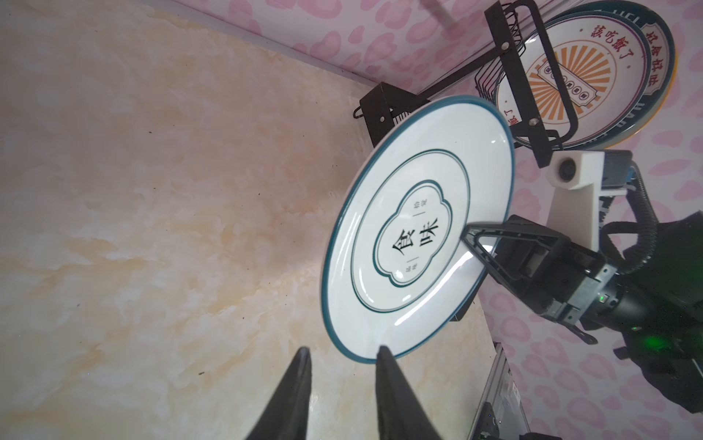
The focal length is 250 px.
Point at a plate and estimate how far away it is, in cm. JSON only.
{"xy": [401, 272], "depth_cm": 19.9}
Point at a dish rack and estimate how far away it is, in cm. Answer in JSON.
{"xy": [389, 103], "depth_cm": 44.3}
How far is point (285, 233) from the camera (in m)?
0.304
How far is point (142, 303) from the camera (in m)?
0.196
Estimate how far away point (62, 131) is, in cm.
18.7
